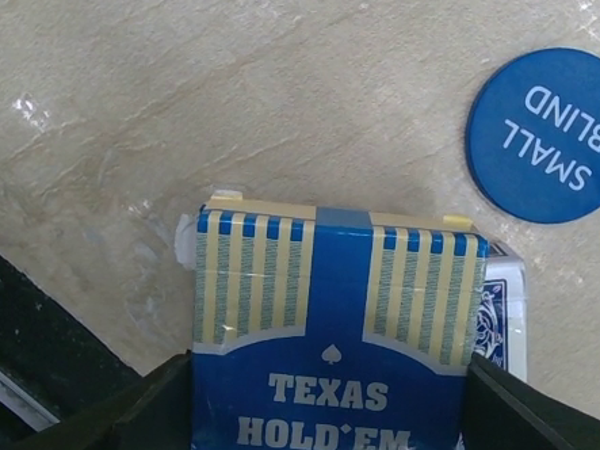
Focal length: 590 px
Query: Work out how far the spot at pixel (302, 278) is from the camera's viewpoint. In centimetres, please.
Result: 12.9 centimetres.
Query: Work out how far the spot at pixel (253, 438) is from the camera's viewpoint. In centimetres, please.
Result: 13.8 centimetres.
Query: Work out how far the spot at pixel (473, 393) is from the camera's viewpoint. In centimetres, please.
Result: 12.3 centimetres.
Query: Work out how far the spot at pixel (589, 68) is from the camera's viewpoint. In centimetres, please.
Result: 15.6 centimetres.
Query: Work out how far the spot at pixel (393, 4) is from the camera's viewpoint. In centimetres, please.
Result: 15.7 centimetres.
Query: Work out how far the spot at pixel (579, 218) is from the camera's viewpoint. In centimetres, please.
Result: 16.7 centimetres.
